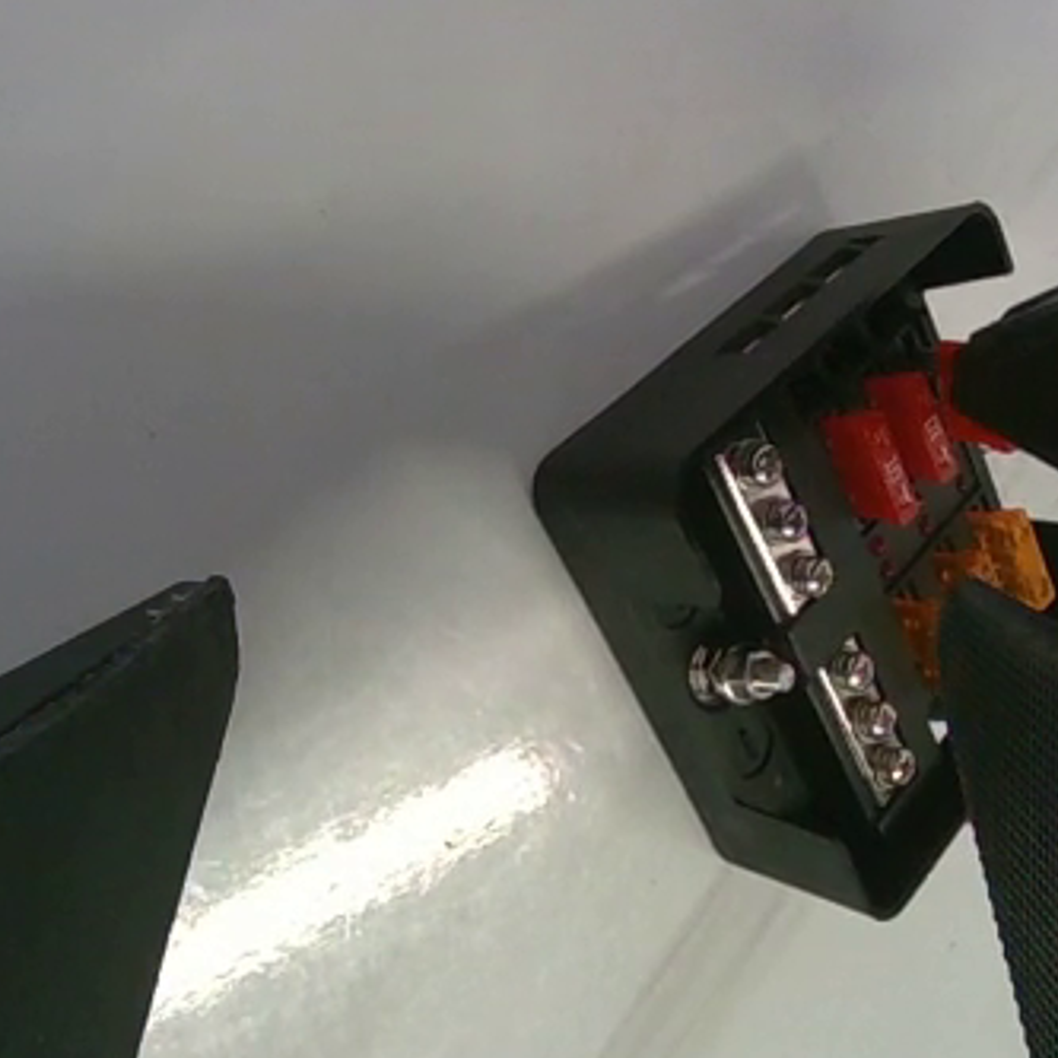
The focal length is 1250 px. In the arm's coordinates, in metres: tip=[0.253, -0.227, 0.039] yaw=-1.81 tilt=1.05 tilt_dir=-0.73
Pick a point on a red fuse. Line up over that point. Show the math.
Red fuse: at (856, 440)
Spot straight below the gripper: (390, 573)
Error right in the image ≈ 0.063 m
Error up in the image ≈ 0.019 m
Image right, in the arm's axes = (cos(yaw), sin(yaw)) = (cos(-1.81), sin(-1.81)) = (-0.237, -0.972)
Image up, in the arm's axes = (-sin(yaw), cos(yaw)) = (0.972, -0.237)
Move = error right × image right + error up × image up = 0.063 × (-0.237, -0.972) + 0.019 × (0.972, -0.237) = (0.004, -0.066) m
Target = tip + move = (0.253, -0.227) + (0.004, -0.066) = (0.257, -0.293) m
Length of the move = √(0.004² + (-0.066)²) = 0.066 m
Lined up to begin with (within 0.02 m)? 0.066 ≥ 0.02, so no
